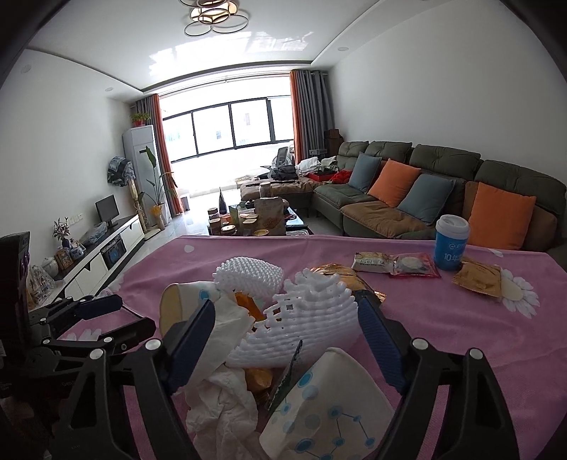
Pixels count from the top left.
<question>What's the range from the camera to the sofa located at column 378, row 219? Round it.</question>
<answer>131 centimetres.</answer>
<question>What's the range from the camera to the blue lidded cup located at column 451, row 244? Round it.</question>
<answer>25 centimetres.</answer>
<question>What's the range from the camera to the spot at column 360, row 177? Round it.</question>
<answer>202 centimetres.</answer>
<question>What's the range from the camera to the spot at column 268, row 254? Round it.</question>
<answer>37 centimetres.</answer>
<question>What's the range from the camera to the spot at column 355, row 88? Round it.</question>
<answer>237 centimetres.</answer>
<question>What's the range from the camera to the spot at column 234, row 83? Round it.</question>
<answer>319 centimetres.</answer>
